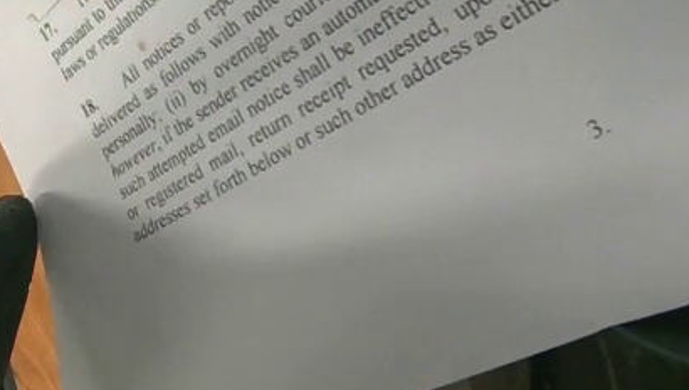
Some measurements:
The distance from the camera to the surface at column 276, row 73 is 11.1 centimeters.
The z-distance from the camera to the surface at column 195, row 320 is 12.9 centimeters.
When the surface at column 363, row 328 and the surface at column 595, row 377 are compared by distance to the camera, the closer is the surface at column 595, row 377.
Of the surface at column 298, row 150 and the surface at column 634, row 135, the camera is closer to the surface at column 634, row 135.
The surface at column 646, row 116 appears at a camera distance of 8.9 centimeters.
